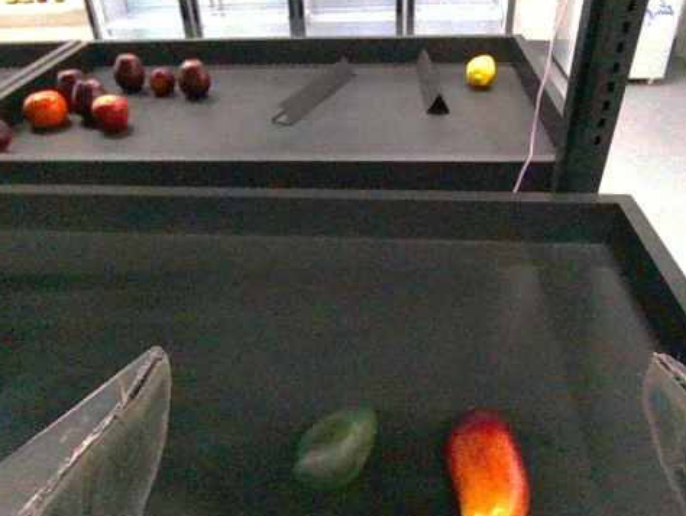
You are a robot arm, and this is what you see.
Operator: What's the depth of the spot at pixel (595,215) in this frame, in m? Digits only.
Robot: 0.82
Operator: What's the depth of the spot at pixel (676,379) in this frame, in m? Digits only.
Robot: 0.09
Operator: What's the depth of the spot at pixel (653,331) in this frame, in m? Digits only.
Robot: 0.68
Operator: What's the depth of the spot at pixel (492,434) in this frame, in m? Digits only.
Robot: 0.51
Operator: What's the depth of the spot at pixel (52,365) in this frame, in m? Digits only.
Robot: 0.66
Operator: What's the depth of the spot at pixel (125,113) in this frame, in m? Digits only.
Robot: 1.25
